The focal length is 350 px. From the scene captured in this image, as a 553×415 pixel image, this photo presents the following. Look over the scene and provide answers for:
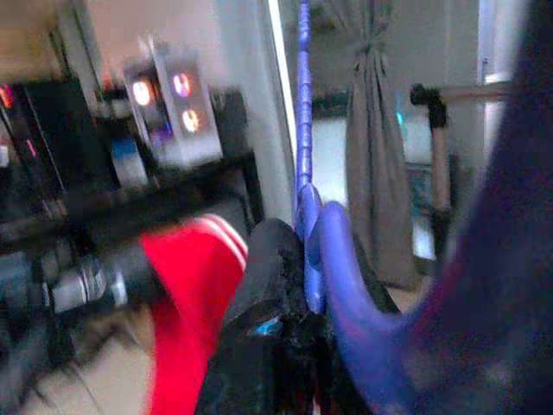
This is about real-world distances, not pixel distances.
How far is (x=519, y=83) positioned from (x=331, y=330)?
0.164ft

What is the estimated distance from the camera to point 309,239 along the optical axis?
78mm

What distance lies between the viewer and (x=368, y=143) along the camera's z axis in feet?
4.11

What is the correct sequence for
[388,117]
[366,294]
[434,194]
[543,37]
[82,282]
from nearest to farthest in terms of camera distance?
[543,37]
[366,294]
[82,282]
[434,194]
[388,117]

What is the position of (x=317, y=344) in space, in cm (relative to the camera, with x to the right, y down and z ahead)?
(0.8, 2.7, 6.5)

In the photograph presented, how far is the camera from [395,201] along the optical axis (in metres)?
1.25

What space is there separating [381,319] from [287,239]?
2.8 cm

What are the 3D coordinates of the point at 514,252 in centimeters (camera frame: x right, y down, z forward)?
(3.2, 0.7, 4.6)

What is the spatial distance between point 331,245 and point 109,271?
23.9cm

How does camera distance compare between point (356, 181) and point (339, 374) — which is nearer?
point (339, 374)

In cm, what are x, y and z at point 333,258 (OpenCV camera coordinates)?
(1.1, 1.1, 6.7)

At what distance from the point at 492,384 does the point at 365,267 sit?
0.03 meters

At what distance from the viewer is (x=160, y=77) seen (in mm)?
1252

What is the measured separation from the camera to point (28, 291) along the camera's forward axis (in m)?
0.24

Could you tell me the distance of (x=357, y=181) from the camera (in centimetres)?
130.1

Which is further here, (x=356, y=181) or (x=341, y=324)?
(x=356, y=181)

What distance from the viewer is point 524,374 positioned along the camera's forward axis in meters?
0.05

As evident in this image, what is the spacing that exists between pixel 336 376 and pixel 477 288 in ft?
0.10

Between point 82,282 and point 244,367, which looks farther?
point 82,282

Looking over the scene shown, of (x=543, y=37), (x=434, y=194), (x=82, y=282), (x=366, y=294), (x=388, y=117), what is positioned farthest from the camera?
(x=388, y=117)

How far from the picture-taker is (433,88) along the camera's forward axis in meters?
0.52

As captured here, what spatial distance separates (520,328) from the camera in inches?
1.84
